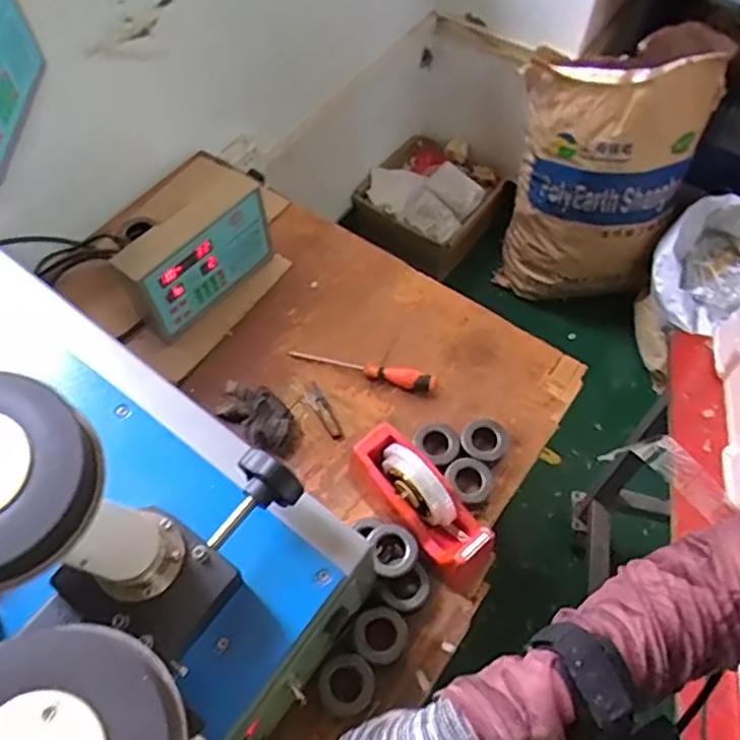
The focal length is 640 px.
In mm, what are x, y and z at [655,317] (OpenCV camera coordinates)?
(670, -123, 1514)

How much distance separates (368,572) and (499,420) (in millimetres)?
297

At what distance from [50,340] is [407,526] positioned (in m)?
0.45

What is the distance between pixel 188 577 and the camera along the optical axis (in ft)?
1.74

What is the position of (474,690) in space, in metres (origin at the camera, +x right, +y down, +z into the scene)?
(0.055, 0.168, 0.337)

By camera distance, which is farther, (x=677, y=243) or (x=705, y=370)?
(x=677, y=243)

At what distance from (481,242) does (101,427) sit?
49.03 inches

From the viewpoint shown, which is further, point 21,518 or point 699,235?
point 699,235

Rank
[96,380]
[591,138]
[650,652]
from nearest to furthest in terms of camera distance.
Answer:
[650,652]
[96,380]
[591,138]

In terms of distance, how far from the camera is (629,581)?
374mm

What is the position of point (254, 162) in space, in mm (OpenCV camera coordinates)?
(-219, -395, 1226)

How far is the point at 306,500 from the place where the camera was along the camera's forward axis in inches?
25.12

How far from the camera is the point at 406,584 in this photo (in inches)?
30.52

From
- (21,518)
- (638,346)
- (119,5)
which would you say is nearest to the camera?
(21,518)

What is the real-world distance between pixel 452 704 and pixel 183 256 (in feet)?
2.29

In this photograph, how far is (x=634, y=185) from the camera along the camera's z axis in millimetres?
1396

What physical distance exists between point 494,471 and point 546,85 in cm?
89.9

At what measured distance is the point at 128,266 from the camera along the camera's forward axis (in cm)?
82.5

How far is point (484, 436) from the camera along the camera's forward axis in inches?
33.68

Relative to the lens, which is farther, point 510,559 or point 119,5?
point 510,559

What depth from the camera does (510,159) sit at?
1583 millimetres

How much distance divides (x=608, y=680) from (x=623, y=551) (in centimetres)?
125.6

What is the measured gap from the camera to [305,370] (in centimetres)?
93.1
